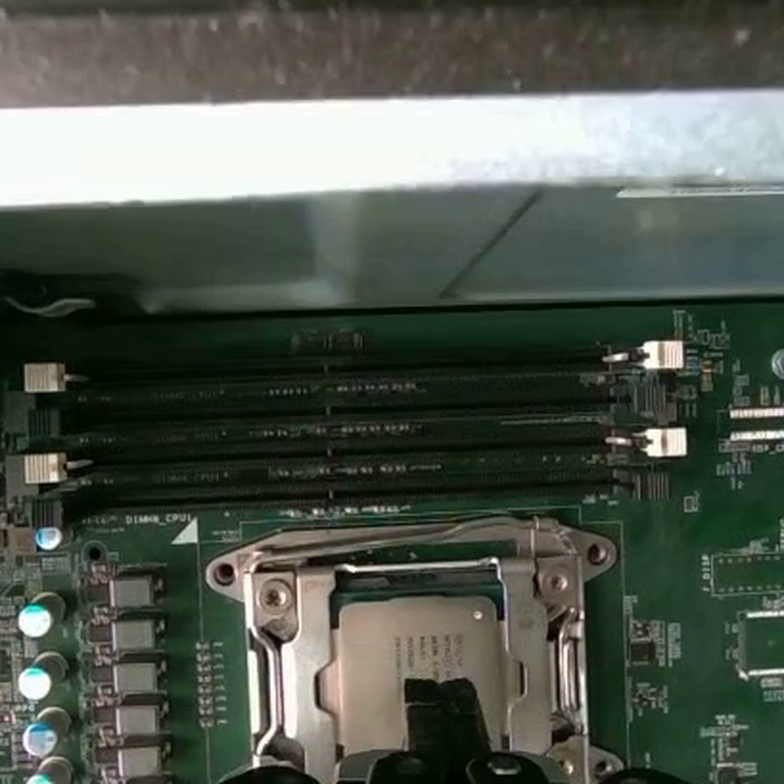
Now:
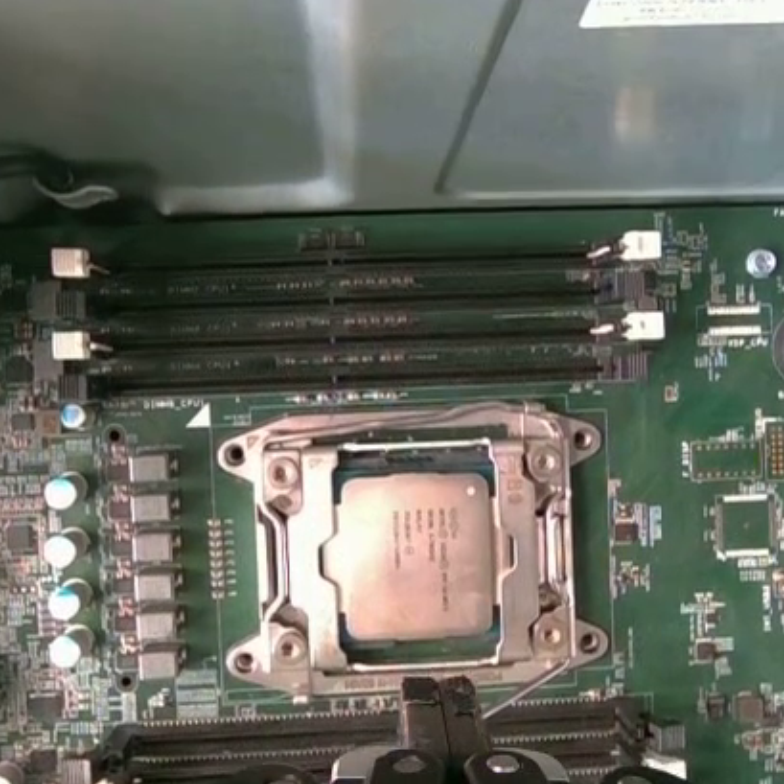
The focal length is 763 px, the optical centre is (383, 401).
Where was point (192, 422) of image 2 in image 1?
[178, 538]
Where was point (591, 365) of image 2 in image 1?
[606, 476]
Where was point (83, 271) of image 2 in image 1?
[58, 385]
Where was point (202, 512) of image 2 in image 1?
[189, 635]
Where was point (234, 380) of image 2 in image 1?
[223, 494]
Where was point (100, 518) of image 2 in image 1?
[79, 641]
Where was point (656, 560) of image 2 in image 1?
[675, 681]
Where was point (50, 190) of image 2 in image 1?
[23, 305]
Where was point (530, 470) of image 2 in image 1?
[541, 591]
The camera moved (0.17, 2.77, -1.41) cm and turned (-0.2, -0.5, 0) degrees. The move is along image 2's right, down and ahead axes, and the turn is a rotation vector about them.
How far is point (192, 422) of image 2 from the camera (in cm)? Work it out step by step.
Same point in image 1: (178, 538)
Lens distortion: small
Without the rotation = (178, 538) rotated by (0.2, 0.5, 0) degrees = (185, 535)
Shift in y = 535 - 422 = 113 px
Pixels from centre = 535 - 401 = 134 px
Depth = (focal length * move down - pixels from centre * move ahead) / shift = (763 * 2.77 - 134 * (-1.41)) / 113 = (2113.51 - (-188.94)) / 113 = 2302.45 / 113 = 20.4 cm
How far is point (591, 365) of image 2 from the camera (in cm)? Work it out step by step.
Same point in image 1: (606, 476)
Lens distortion: small
Without the rotation = (606, 476) rotated by (0.2, 0.5, 0) degrees = (613, 474)
Shift in y = 474 - 365 = 109 px
Pixels from centre = 474 - 401 = 73 px
Depth = (focal length * move down - pixels from centre * move ahead) / shift = (763 * 2.77 - 73 * (-1.41)) / 109 = (2113.51 - (-102.93)) / 109 = 2216.44 / 109 = 20.3 cm
